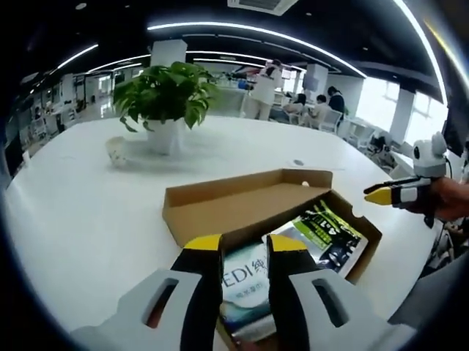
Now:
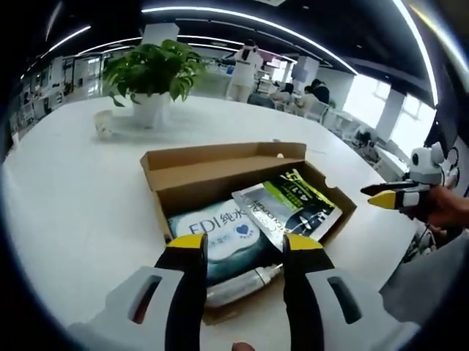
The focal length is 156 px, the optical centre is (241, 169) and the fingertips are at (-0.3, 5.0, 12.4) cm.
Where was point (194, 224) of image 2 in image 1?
[226, 274]
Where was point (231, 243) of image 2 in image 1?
[263, 290]
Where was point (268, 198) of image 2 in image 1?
[298, 238]
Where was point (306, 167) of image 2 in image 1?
[333, 196]
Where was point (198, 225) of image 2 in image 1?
[230, 275]
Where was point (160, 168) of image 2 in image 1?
[181, 204]
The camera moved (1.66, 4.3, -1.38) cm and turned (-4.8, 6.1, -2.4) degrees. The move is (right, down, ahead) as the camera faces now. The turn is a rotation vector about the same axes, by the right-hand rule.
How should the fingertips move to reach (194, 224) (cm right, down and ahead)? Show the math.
In image 1: (226, 274)
Lens distortion: too large to triangulate
Depth by eye ≈ 17.5 cm
Right of the camera ≈ -5.7 cm
Down from the camera ≈ 6.7 cm
From the fingertips = (right, down, depth) − fingertips = (-5.7, 6.7, 17.5) − (-0.3, 5.0, 12.4) = (-5.4, 1.7, 5.1) cm
If I closed now, would that point be between the fingertips? no
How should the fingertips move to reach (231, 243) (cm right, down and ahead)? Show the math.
In image 1: (263, 290)
Lens distortion: too large to triangulate
Depth by eye ≈ 16.5 cm
Right of the camera ≈ -1.2 cm
Down from the camera ≈ 8.4 cm
From the fingertips = (right, down, depth) − fingertips = (-1.2, 8.4, 16.5) − (-0.3, 5.0, 12.4) = (-0.9, 3.4, 4.1) cm
If I closed now, would that point be between the fingertips? no
